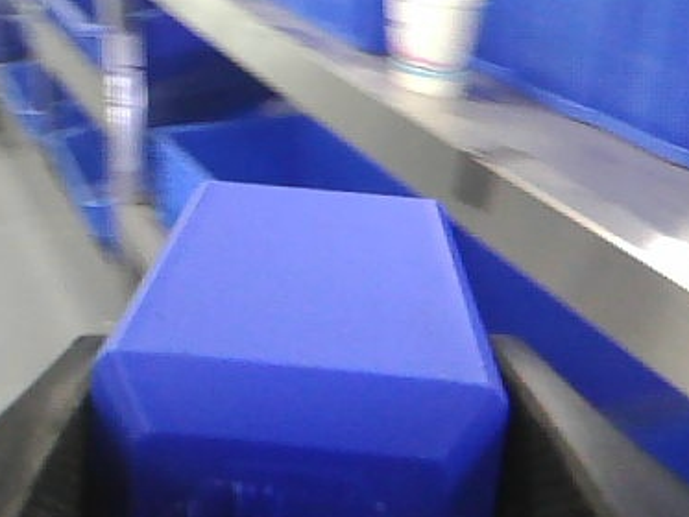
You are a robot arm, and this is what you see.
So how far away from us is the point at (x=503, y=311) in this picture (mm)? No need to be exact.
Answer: 1284
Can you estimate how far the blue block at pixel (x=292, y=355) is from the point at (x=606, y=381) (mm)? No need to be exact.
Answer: 1064
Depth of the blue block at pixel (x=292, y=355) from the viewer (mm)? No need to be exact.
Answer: 101
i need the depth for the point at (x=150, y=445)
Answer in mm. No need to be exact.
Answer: 98
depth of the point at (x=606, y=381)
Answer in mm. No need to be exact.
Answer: 1109
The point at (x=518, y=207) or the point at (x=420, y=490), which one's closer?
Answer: point at (x=420, y=490)
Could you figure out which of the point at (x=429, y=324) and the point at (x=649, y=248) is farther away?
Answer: point at (x=649, y=248)
